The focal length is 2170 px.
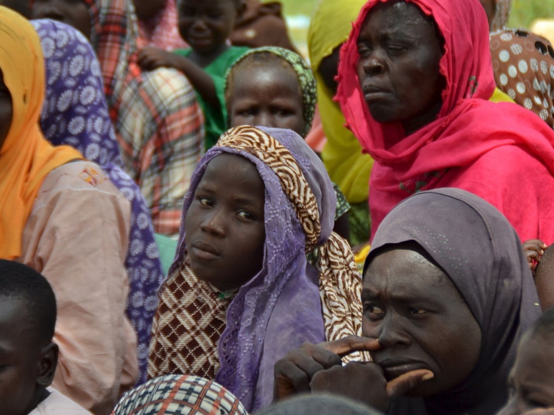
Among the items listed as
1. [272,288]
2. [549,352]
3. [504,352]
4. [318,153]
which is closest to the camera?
[549,352]

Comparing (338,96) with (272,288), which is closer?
(272,288)

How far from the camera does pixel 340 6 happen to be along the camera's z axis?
11.2m

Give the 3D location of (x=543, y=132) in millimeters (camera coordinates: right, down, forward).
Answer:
(1007, -285, 8185)

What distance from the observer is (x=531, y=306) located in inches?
227

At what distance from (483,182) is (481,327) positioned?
2.12 metres

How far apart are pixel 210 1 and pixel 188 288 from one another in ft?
19.7

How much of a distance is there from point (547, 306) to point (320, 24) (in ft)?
16.7

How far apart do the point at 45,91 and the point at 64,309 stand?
1657 mm

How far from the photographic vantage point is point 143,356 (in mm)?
8482

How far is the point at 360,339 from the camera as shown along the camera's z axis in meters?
5.67

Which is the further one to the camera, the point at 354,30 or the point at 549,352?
the point at 354,30

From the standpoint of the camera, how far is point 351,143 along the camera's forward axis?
1117 centimetres

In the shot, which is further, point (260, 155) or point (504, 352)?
point (260, 155)

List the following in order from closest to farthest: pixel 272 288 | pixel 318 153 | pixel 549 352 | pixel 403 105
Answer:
pixel 549 352 < pixel 272 288 < pixel 403 105 < pixel 318 153

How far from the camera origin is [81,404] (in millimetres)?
7399

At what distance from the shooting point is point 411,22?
8385mm

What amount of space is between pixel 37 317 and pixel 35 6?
5813mm

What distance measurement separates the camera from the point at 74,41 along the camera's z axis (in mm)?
9230

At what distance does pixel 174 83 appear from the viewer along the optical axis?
1210 centimetres

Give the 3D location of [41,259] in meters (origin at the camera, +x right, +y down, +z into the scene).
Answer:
(-0.84, 0.19, 7.71)

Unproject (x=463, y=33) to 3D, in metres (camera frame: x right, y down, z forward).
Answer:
(0.73, -0.68, 8.49)

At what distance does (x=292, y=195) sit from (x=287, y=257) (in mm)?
212
